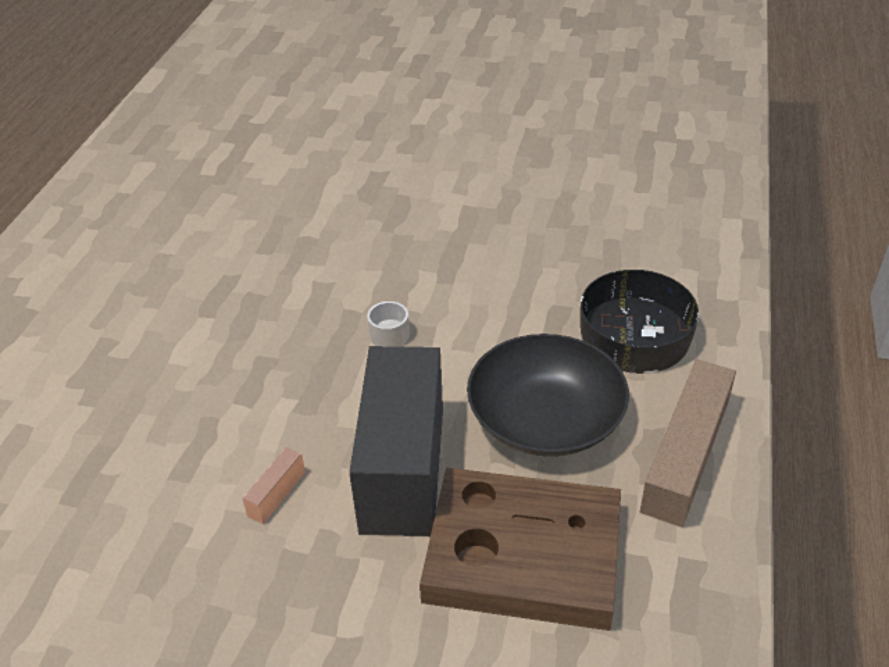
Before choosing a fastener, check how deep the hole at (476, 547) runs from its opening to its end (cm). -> 2.3 cm
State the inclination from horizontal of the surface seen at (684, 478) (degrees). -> 0°
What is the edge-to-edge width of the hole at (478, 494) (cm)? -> 2.7 cm
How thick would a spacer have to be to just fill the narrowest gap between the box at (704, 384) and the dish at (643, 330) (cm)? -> 2.9 cm
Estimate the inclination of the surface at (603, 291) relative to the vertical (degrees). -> 4°
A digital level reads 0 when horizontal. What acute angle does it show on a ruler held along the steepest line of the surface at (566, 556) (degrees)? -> 0°
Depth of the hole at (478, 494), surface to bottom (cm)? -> 1.6 cm
